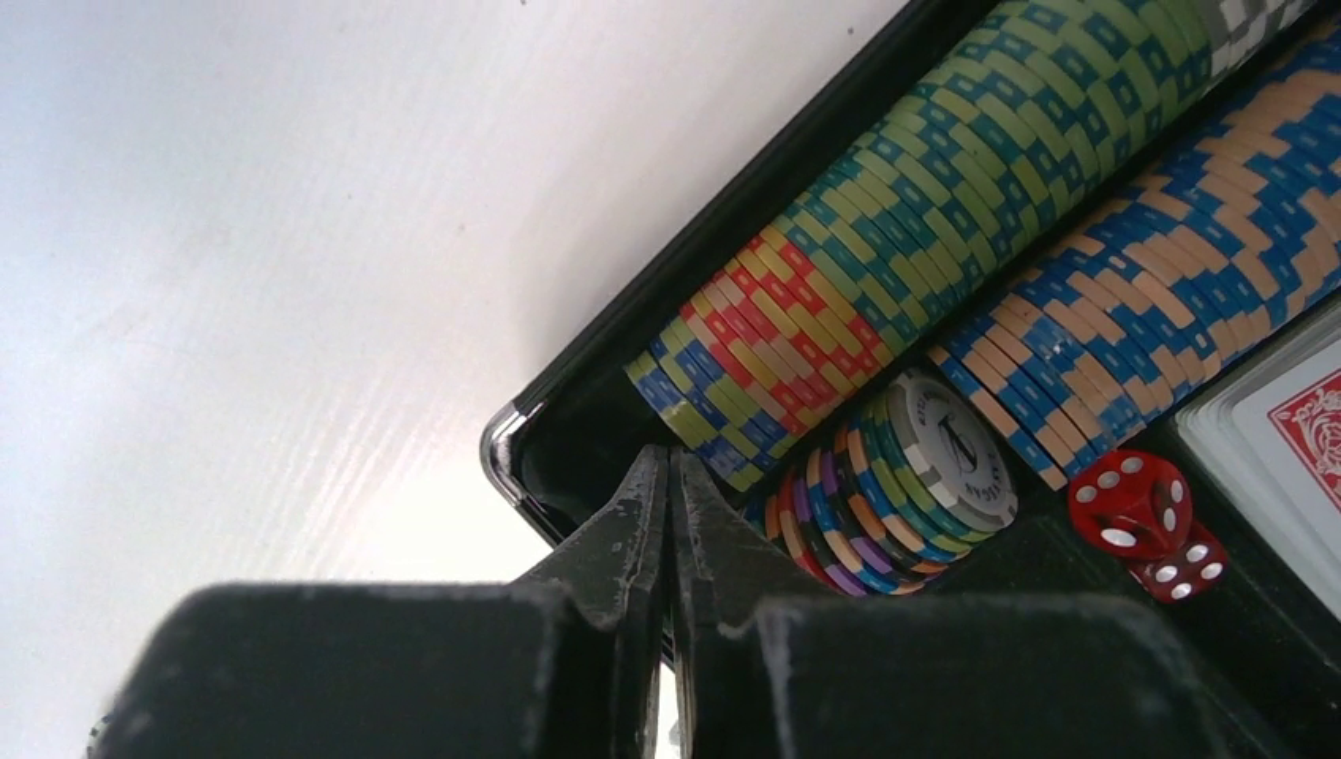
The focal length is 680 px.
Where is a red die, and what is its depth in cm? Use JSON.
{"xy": [1129, 502], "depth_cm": 14.3}
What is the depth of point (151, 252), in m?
0.20
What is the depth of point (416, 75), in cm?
18.1
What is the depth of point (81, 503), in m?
0.23
